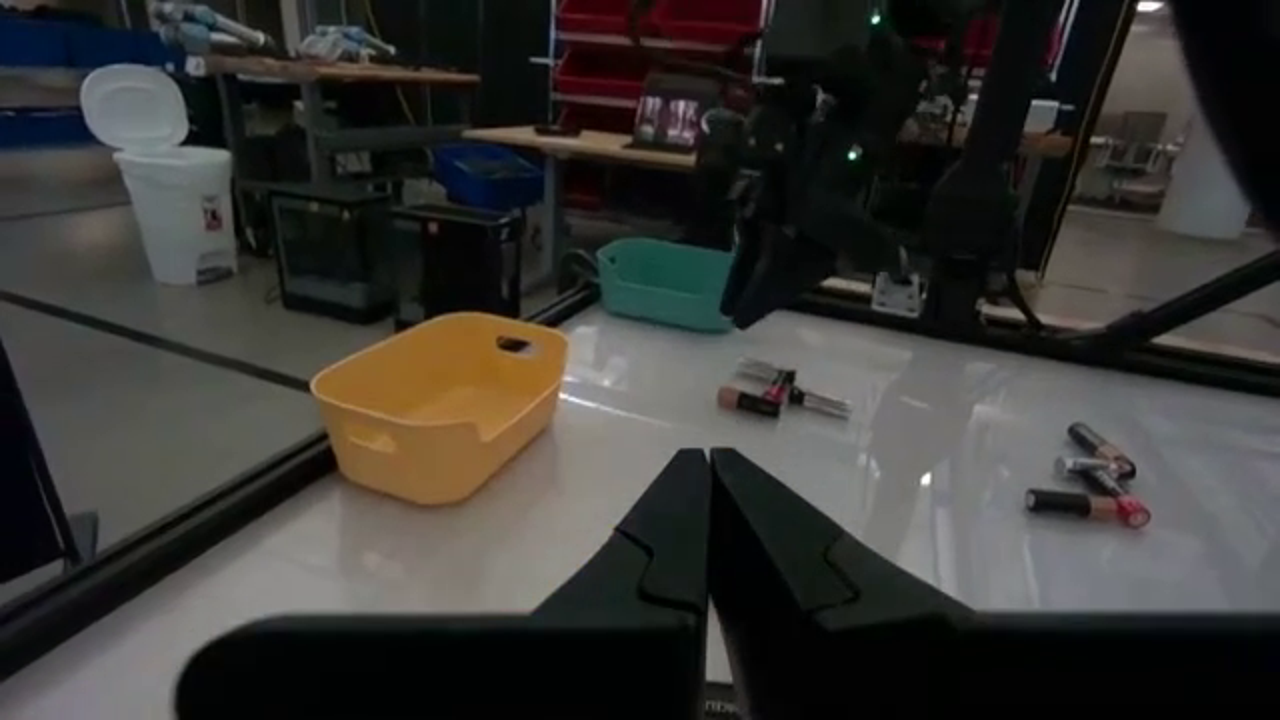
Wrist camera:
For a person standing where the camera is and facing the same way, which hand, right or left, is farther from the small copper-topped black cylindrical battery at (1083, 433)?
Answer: left
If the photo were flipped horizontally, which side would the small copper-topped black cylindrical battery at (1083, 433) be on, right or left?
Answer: left
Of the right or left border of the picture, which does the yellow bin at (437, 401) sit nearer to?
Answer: left
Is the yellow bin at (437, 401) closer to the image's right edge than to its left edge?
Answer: no
